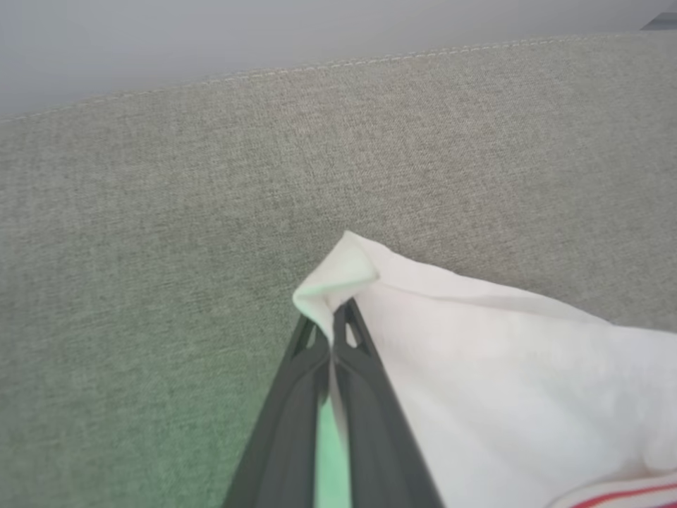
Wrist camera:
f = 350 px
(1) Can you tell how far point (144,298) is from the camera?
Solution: approximately 12.6 centimetres
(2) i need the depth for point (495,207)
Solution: approximately 15.6 centimetres
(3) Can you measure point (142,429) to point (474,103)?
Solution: approximately 19.4 centimetres
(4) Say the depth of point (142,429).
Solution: approximately 11.6 centimetres
